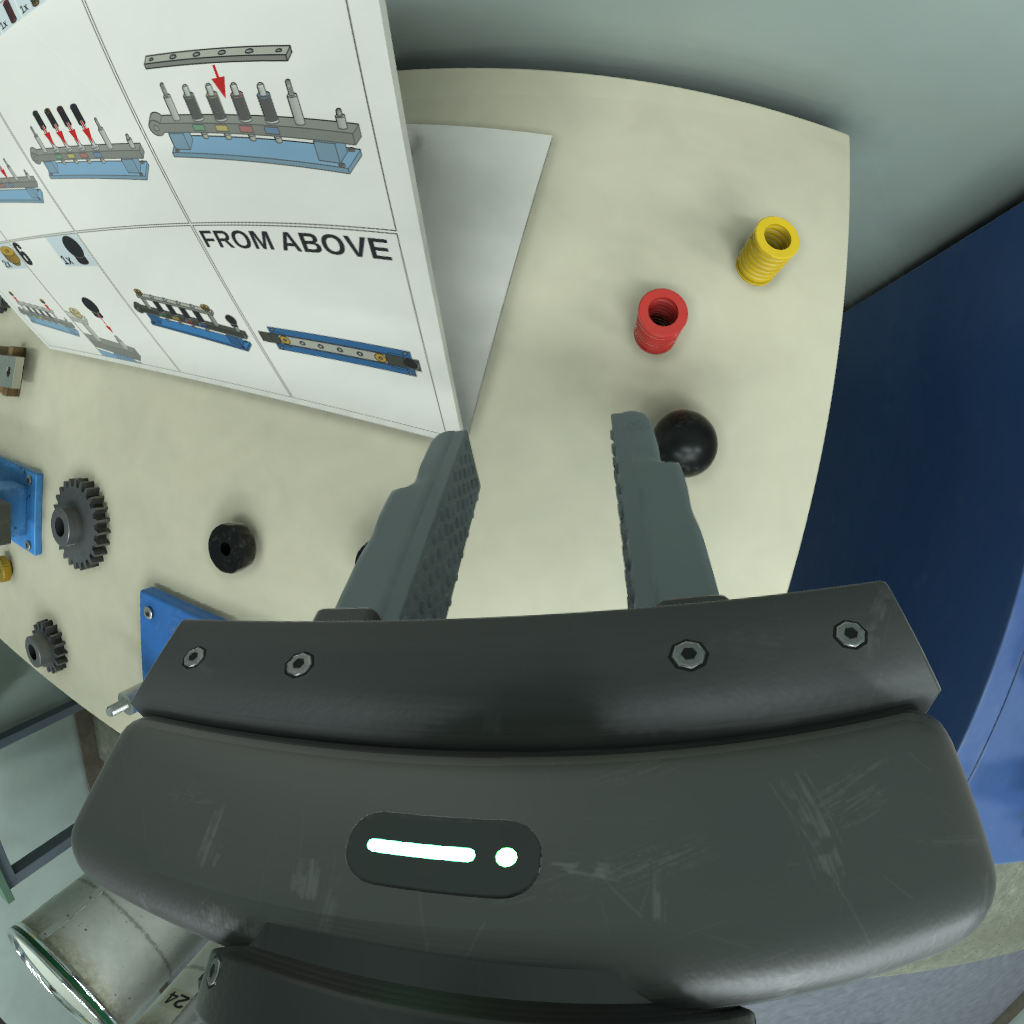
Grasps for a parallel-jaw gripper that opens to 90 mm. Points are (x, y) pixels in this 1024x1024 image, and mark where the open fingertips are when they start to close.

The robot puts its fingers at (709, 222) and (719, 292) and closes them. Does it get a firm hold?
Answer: No

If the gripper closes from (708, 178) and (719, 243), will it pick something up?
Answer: No

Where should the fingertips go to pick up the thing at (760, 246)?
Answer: [[727, 233], [794, 285]]

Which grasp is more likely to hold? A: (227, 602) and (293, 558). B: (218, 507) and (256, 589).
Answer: B

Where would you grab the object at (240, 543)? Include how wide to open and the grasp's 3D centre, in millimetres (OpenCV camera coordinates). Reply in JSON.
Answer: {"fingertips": [[232, 504], [251, 584]], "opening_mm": 53, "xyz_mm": [-176, 21, 314]}

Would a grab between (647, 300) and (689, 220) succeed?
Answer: No

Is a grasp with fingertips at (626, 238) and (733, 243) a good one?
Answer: No

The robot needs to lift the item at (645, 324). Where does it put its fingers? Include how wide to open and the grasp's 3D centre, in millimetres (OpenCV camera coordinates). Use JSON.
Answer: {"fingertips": [[615, 312], [697, 345]], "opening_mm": 44, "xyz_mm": [73, -92, 249]}

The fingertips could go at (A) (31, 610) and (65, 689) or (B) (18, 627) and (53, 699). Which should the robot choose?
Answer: A

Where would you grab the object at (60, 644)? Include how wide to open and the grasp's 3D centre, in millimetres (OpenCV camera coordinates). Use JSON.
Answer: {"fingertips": [[36, 614], [65, 678]], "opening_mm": 72, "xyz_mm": [-456, 133, 373]}

